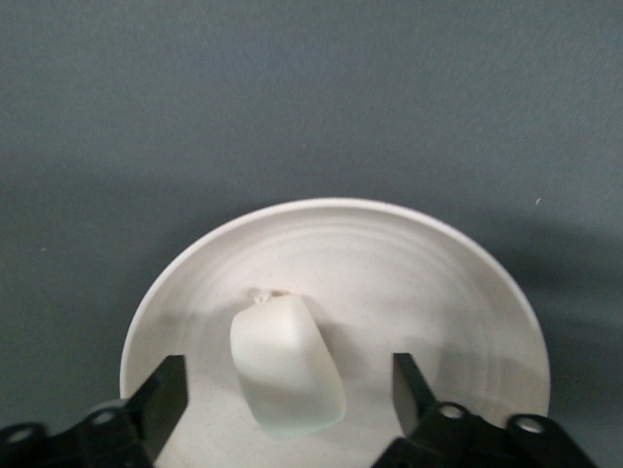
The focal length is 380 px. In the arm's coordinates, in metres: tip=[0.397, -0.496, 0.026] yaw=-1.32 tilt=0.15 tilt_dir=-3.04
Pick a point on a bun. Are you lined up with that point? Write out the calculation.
Bun: at (287, 369)
Spot straight below the gripper: (290, 381)
Gap right in the image ≈ 0.000 m
Gap up in the image ≈ 0.011 m
Image right, in the arm's axes = (cos(yaw), sin(yaw)) = (cos(-1.32), sin(-1.32)) = (0.248, -0.969)
Image up, in the arm's axes = (-sin(yaw), cos(yaw)) = (0.969, 0.248)
Move = gap right × image right + gap up × image up = 0.000 × (0.248, -0.969) + 0.011 × (0.969, 0.248) = (0.011, 0.003) m
Goal = tip + move = (0.397, -0.496) + (0.011, 0.003) = (0.408, -0.493) m
Length of the move = √(0.011² + 0.003²) = 0.011 m
Lined up (within 0.02 m)? 0.011 < 0.02, so yes
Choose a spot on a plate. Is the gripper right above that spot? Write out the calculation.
Plate: at (467, 292)
Spot straight below the gripper: (290, 381)
Gap right in the image ≈ 0.083 m
Gap up in the image ≈ 0.030 m
Image right, in the arm's axes = (cos(yaw), sin(yaw)) = (cos(-1.32), sin(-1.32)) = (0.248, -0.969)
Image up, in the arm's axes = (-sin(yaw), cos(yaw)) = (0.969, 0.248)
Move = gap right × image right + gap up × image up = 0.083 × (0.248, -0.969) + 0.030 × (0.969, 0.248) = (0.050, -0.073) m
Goal = tip + move = (0.397, -0.496) + (0.050, -0.073) = (0.447, -0.569) m
Length of the move = √(0.050² + (-0.073)²) = 0.088 m
Lined up (within 0.02 m)? 0.088 ≥ 0.02, so no
